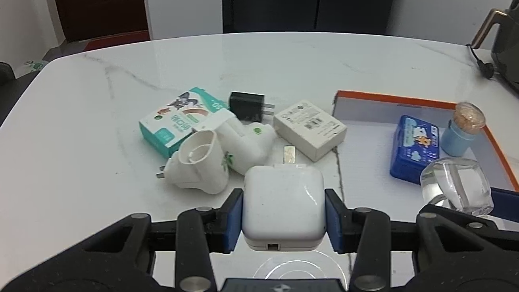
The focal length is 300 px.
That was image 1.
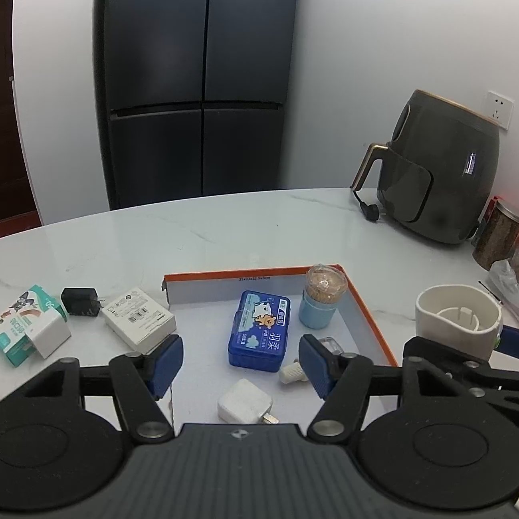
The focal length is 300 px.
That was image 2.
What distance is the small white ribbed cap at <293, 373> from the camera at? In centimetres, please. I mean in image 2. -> around 27.8 cm
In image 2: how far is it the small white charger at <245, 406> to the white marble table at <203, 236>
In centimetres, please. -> around 30.8 cm
